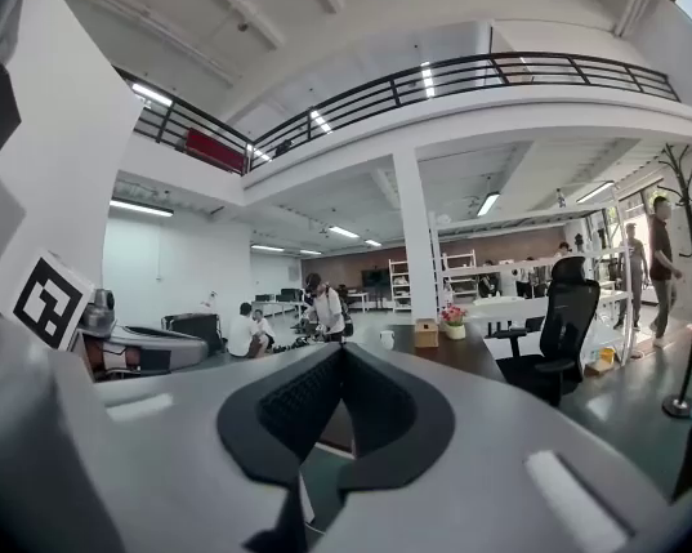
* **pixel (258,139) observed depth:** 8.4 feet
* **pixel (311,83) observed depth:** 10.4 feet
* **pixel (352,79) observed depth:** 10.3 feet
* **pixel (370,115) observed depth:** 5.7 feet
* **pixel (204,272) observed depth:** 10.2 feet
